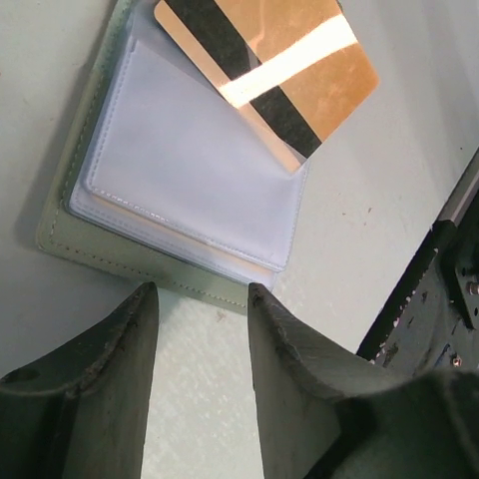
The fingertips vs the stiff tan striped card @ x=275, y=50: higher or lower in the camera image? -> Lower
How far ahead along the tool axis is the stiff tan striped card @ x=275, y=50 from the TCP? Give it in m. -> 0.071 m
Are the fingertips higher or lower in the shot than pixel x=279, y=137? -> Lower
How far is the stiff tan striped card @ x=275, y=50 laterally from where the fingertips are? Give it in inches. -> Right 1.1 in
